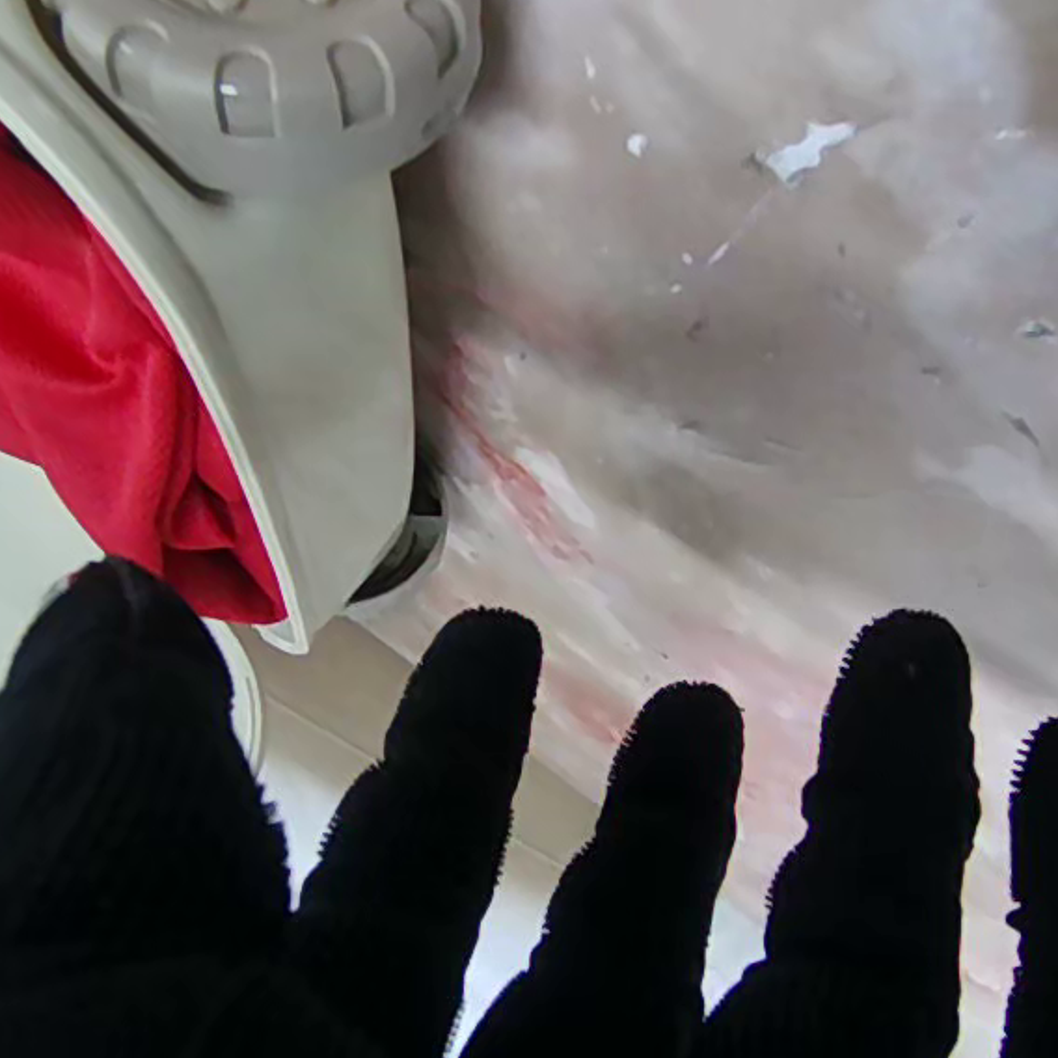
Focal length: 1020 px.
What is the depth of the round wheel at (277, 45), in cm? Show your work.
True size: about 5.4 cm
Edges: (56, 45), (483, 45)
Size in pixels = 483 - 56 = 427 px
Depth = focal length * true size / size in pixels = 1020 * 5.4 / 427 = 12.9 cm
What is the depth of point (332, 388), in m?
0.17
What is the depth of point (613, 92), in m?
0.15
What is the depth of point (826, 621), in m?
0.21
